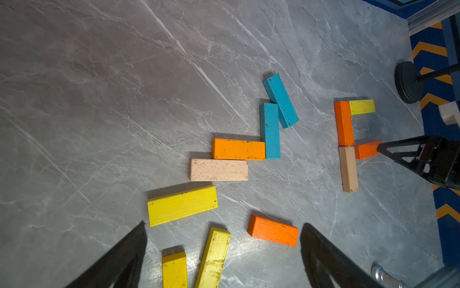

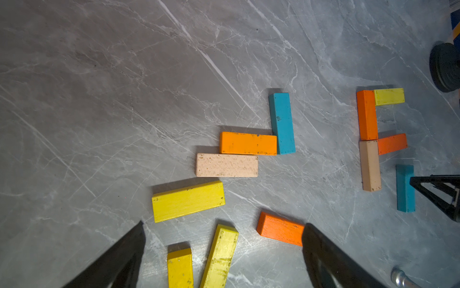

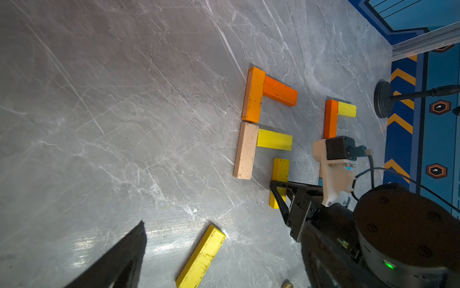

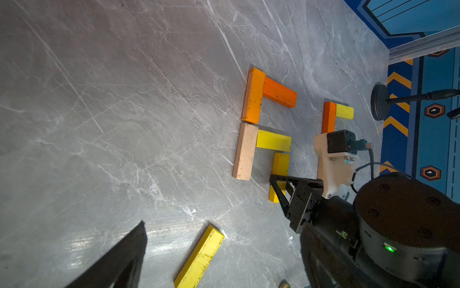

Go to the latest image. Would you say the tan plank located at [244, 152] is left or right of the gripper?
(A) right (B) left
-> (A) right
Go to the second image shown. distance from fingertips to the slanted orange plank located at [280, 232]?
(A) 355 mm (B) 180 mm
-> (B) 180 mm
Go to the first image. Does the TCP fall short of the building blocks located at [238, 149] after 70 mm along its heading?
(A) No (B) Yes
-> (B) Yes
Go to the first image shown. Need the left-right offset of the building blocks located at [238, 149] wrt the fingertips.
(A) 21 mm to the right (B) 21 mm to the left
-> (A) 21 mm to the right
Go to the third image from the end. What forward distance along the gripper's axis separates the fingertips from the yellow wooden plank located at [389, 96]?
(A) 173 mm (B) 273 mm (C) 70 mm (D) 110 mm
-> (B) 273 mm
